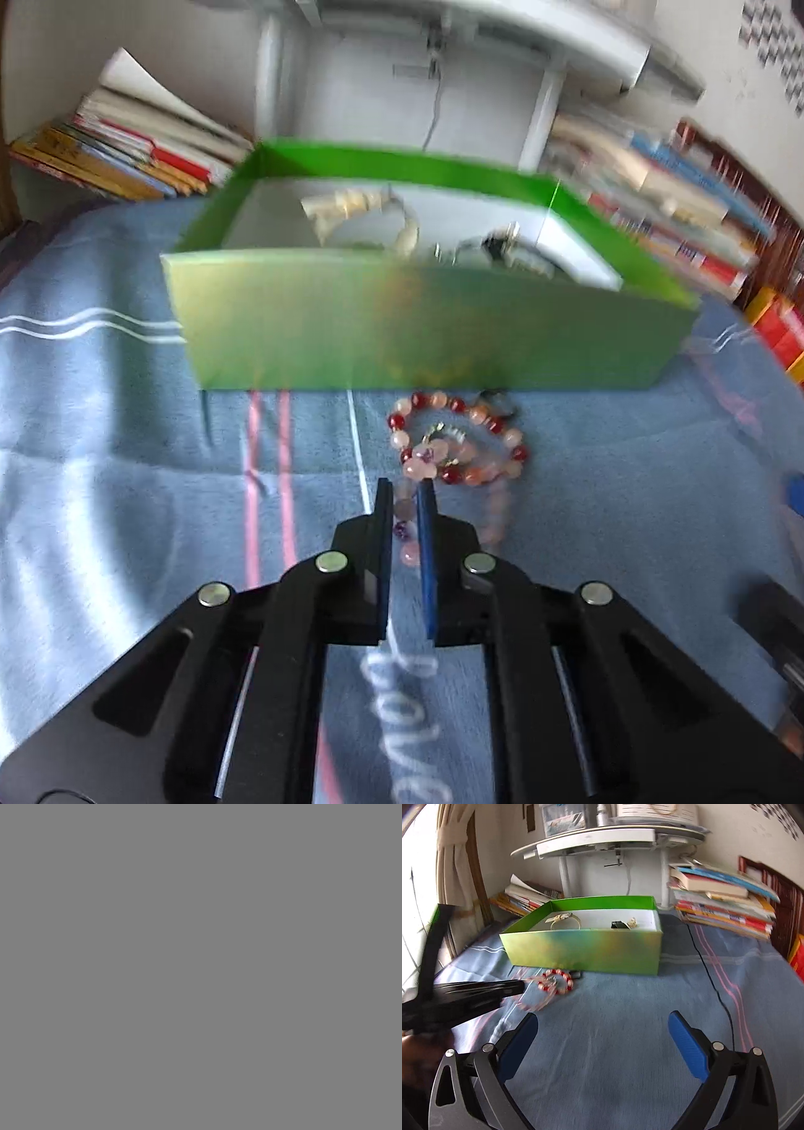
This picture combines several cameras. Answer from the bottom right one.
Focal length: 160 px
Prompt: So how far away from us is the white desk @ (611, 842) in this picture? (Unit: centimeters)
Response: 24.0 centimeters from the camera.

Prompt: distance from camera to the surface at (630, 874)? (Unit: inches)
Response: About 20.2 inches.

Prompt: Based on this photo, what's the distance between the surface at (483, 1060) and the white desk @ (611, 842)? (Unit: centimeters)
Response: approx 34.8 centimeters

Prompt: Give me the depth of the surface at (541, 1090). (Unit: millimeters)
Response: Looks like 115 millimeters.

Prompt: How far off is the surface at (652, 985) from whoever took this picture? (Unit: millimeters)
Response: The depth is 218 millimeters.

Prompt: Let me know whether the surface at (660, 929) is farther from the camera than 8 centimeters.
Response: yep

